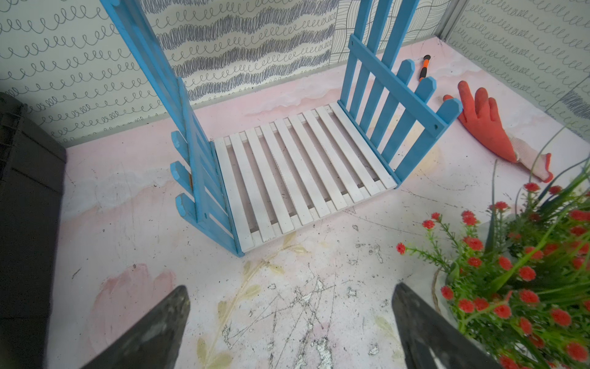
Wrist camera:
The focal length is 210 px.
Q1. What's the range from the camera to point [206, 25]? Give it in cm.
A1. ~38 cm

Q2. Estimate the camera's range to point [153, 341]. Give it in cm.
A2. ~7 cm

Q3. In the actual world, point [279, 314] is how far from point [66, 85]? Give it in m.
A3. ~0.51 m

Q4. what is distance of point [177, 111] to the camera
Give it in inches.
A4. ~9 in

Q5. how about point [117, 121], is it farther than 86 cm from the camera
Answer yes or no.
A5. no

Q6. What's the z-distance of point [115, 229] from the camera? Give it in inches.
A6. ~13 in

